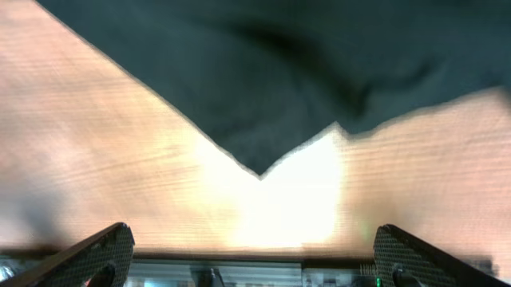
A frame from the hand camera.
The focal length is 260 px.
How far should I advance the hand so its fingertips are level with the black cloth @ (270, 68)?
The approach-axis offset between the TCP and the black cloth @ (270, 68) is 15.3 centimeters.
Test item: indicate whether the black cloth @ (270, 68) is located left or right of the gripper.
To bring the tool in line with the black cloth @ (270, 68), nudge it right.
